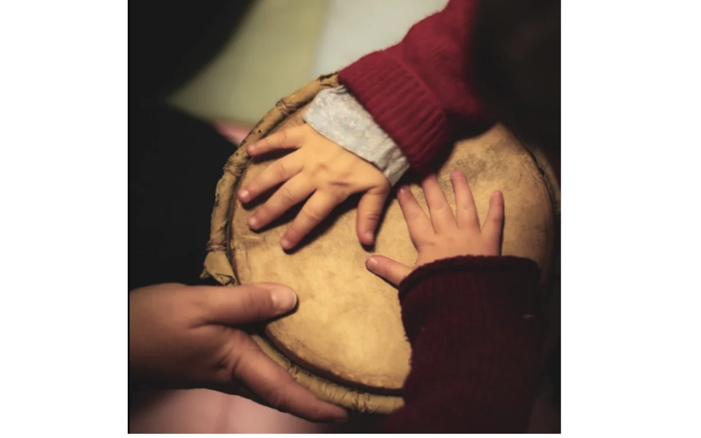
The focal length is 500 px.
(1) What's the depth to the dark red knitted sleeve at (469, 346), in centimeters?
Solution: 38.1 centimeters.
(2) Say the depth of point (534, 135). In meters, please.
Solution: 0.469 meters.
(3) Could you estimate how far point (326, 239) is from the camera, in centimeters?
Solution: 44.7 centimeters.
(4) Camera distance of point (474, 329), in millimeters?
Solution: 387 millimeters.
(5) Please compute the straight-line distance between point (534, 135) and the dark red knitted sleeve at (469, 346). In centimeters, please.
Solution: 21.2 centimeters.
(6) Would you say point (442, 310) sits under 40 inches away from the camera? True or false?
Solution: True.
